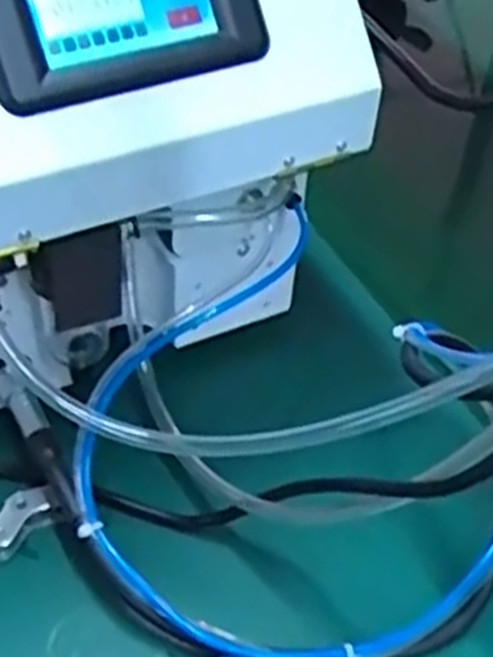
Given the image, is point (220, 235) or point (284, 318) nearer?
point (220, 235)

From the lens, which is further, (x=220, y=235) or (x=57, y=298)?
(x=220, y=235)

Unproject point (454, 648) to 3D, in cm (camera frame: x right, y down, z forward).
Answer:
(9.5, 14.8, 43.8)

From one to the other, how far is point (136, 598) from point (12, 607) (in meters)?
0.066

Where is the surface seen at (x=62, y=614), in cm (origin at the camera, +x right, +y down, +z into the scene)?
(-8.8, 13.6, 44.1)

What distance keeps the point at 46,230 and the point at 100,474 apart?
0.147 metres

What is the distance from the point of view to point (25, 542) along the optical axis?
0.458 meters

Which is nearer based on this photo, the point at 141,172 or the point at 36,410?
the point at 141,172

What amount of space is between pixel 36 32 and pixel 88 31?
0.071 ft

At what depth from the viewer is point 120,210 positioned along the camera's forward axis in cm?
39.5

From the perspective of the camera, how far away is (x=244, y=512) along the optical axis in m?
0.460

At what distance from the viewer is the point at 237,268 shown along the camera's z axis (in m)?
0.516

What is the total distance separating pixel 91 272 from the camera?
0.406 meters

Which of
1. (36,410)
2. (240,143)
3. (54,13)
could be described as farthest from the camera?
(36,410)

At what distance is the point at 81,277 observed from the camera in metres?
0.404

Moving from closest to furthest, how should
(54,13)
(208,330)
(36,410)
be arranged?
(54,13) → (36,410) → (208,330)

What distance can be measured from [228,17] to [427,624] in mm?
282

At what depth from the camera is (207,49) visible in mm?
384

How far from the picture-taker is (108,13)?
36.8 cm

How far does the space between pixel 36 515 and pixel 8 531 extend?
0.016 m

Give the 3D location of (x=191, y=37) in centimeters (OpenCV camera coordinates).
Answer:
(-2.3, -11.8, 38.1)

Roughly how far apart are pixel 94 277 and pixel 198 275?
0.107m

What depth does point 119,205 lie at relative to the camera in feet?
1.285
